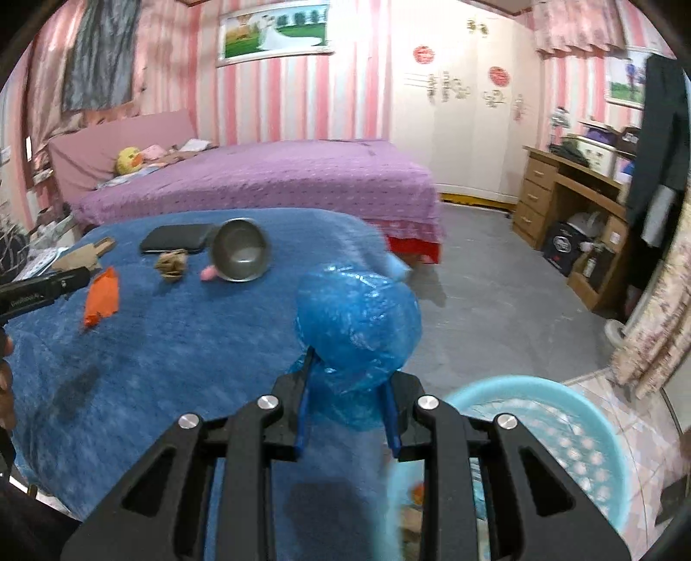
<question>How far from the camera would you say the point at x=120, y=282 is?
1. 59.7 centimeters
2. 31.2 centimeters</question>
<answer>2.</answer>
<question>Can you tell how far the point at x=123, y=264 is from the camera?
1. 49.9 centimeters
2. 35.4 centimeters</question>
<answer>2.</answer>
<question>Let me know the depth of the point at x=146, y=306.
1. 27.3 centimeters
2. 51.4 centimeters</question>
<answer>1.</answer>
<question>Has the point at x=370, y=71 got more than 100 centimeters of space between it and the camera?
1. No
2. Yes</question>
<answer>2.</answer>
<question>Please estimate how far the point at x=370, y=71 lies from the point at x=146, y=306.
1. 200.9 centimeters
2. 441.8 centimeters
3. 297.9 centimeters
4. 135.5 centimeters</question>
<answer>3.</answer>
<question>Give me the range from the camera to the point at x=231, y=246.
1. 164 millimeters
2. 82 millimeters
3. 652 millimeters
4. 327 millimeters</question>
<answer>4.</answer>
